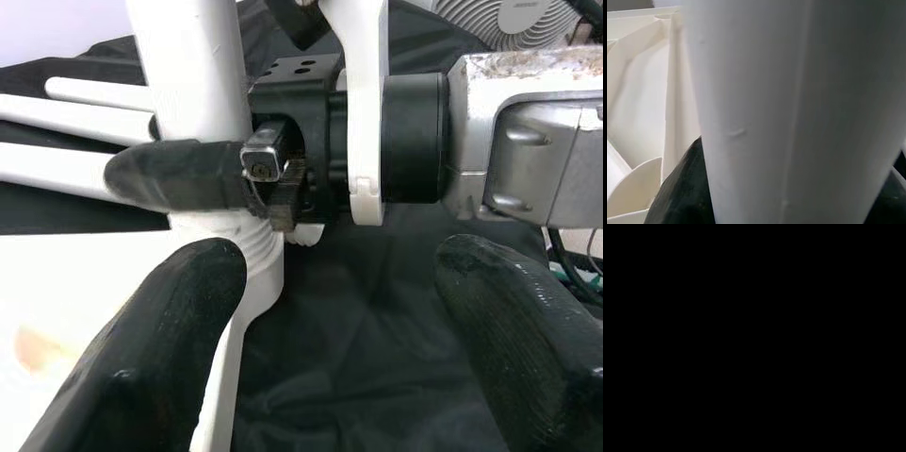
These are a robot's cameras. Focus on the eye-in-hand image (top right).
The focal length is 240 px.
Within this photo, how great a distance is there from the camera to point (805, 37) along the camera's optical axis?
0.04 m

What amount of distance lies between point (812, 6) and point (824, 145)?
2.7 centimetres

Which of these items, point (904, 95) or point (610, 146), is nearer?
point (904, 95)

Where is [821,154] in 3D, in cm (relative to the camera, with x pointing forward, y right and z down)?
(5.1, 1.3, 0.9)

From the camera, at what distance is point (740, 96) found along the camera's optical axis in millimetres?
49

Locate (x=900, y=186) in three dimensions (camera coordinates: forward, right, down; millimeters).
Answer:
(65, 38, 20)

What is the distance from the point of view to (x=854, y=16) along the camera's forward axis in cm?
3.9

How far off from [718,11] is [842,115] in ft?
0.10

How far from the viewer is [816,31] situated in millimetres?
41

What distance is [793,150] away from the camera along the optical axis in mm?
51

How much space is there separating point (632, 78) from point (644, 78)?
1.4 cm

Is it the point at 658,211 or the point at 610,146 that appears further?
the point at 610,146

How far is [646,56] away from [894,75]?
1.112ft

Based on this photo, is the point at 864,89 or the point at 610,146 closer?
the point at 864,89

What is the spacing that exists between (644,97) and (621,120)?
0.04 metres

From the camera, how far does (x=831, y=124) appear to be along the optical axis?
0.05 meters

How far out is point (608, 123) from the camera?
19.2 centimetres

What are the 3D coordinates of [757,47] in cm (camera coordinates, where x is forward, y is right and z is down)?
(4.4, 0.0, -1.2)

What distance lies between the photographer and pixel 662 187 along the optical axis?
2.57 inches

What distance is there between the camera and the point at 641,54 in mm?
333
